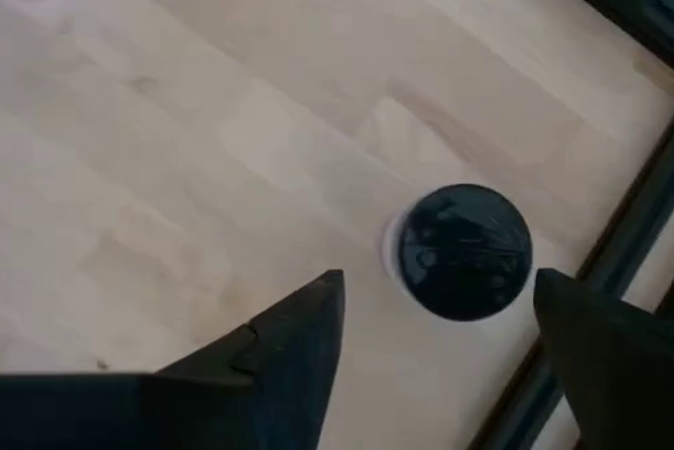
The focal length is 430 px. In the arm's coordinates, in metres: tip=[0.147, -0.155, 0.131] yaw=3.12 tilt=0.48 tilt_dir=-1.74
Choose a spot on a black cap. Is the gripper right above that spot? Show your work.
Black cap: at (464, 253)
Going straight down, the gripper lands at: (422, 281)
Offset right in the image ~ 0.014 m
Offset up in the image ~ 0.008 m
Image right, in the arm's axes = (cos(yaw), sin(yaw)) = (cos(3.12), sin(3.12)) = (-1.000, 0.022)
Image up, in the arm's axes = (-sin(yaw), cos(yaw)) = (-0.022, -1.000)
Move = offset right * image right + offset up * image up = 0.014 * (-1.000, 0.022) + 0.008 * (-0.022, -1.000) = (-0.014, -0.008) m
Target = tip + move = (0.147, -0.155) + (-0.014, -0.008) = (0.133, -0.163) m
Length of the move = sqrt((-0.014)**2 + (-0.008)**2) = 0.016 m
Lined up (within 0.02 m)? 0.016 < 0.02, so yes
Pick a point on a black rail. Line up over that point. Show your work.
Black rail: at (661, 199)
Going straight down, the gripper lands at: (422, 281)
Offset right in the image ~ 0.156 m
Offset up in the image ~ 0.043 m
Image right, in the arm's axes = (cos(yaw), sin(yaw)) = (cos(3.12), sin(3.12)) = (-1.000, 0.022)
Image up, in the arm's axes = (-sin(yaw), cos(yaw)) = (-0.022, -1.000)
Move = offset right * image right + offset up * image up = 0.156 * (-1.000, 0.022) + 0.043 * (-0.022, -1.000) = (-0.157, -0.040) m
Target = tip + move = (0.147, -0.155) + (-0.157, -0.040) = (-0.010, -0.195) m
Length of the move = sqrt((-0.157)**2 + (-0.040)**2) = 0.162 m
Already lined up (within 0.02 m)? 0.162 >= 0.02, so no
